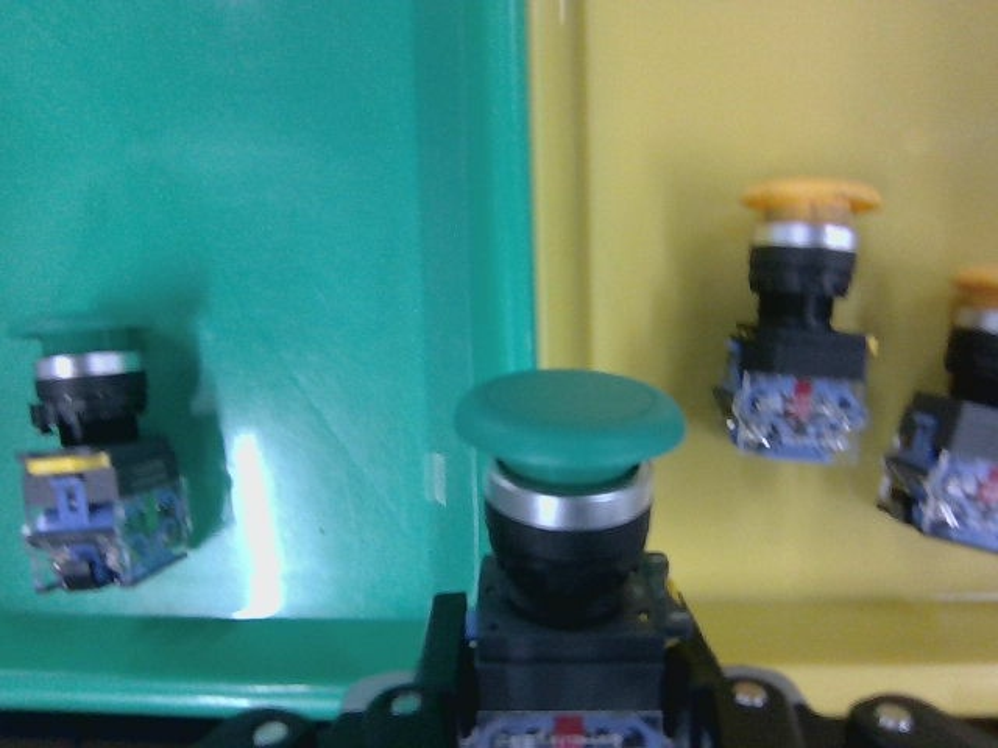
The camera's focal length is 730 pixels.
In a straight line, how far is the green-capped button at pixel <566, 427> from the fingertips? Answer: 6.6 cm
